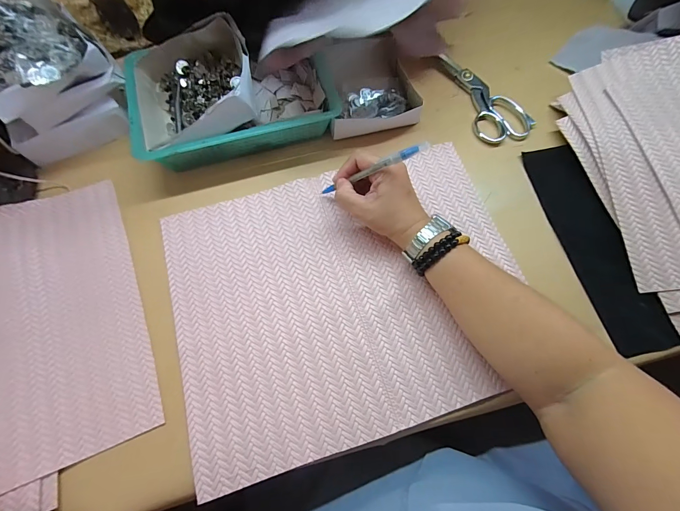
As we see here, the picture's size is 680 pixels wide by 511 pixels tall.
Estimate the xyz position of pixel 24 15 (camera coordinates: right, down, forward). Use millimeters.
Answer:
(-321, -244, 331)

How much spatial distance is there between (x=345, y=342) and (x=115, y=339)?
24.8 centimetres

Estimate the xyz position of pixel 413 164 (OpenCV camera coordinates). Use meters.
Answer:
(0.097, -0.119, 0.428)

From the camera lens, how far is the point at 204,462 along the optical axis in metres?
0.307

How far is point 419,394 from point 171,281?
29.9 cm

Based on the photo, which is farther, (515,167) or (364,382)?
(515,167)

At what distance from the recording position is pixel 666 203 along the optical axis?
36.4cm

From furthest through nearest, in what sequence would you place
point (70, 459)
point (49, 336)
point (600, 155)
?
1. point (600, 155)
2. point (49, 336)
3. point (70, 459)

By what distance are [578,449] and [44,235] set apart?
22.31 inches

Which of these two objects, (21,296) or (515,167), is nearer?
(21,296)

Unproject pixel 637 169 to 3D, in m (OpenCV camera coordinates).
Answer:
(0.348, -0.100, 0.381)

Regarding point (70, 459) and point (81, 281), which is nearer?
point (70, 459)

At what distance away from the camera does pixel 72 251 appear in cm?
38.1

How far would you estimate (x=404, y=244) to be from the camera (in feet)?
1.172

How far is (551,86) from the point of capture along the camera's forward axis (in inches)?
18.49

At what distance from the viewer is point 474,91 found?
462 millimetres

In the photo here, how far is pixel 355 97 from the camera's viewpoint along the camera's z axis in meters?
0.456

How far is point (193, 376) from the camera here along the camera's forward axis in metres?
0.338

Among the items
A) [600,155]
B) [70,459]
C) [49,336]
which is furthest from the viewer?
[600,155]

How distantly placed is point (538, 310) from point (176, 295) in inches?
14.39

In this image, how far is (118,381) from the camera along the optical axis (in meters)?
0.335

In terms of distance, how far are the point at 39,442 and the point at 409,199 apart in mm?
433

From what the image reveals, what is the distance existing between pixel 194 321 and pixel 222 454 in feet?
0.447
